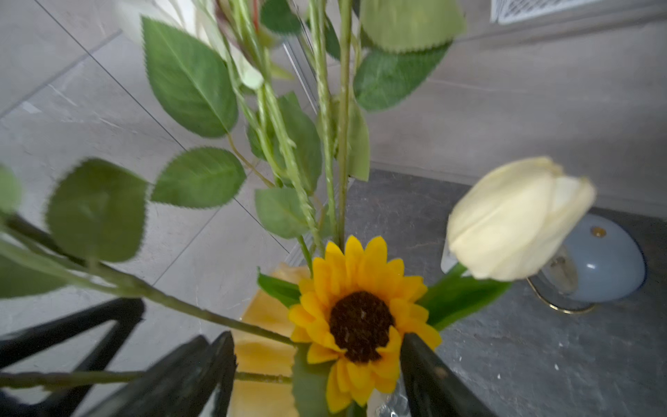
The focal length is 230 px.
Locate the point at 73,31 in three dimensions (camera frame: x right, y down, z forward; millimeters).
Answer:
(-289, -194, 272)

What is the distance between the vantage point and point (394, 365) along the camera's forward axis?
10.0 cm

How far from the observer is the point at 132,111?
1.074 ft

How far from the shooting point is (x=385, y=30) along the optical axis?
0.104 m

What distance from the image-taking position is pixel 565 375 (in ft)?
0.829

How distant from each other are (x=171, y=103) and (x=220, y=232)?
0.367 m

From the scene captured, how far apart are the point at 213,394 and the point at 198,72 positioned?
124 mm

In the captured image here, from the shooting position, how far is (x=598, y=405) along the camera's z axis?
0.765 feet

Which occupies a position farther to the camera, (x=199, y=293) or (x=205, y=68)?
(x=199, y=293)

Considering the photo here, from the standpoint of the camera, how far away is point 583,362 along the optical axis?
252 mm

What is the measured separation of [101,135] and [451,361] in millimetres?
539

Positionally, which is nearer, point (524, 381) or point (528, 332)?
point (524, 381)

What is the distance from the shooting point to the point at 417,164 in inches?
20.10

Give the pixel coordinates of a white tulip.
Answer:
(515, 219)

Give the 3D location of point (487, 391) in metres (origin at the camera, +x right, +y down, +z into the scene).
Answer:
(0.195, 0.198, 0.272)

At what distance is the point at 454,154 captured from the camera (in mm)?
436

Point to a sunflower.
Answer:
(361, 322)

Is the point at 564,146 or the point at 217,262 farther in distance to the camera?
the point at 217,262

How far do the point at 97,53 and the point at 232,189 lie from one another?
32.0cm
